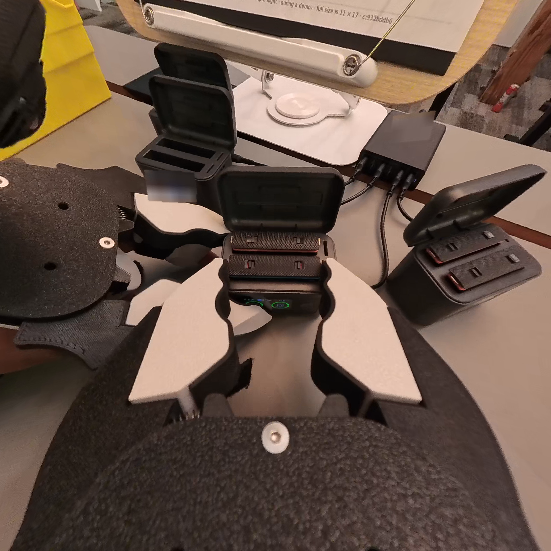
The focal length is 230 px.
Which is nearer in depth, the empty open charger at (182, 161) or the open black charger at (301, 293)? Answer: the open black charger
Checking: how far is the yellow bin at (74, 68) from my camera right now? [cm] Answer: roughly 28.9 cm
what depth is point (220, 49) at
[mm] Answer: roughly 208 mm
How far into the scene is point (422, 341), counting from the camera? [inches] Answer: roughly 3.0 in
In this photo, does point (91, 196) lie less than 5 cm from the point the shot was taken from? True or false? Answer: false
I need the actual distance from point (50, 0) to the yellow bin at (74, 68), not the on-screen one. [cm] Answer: roughly 5.6 cm
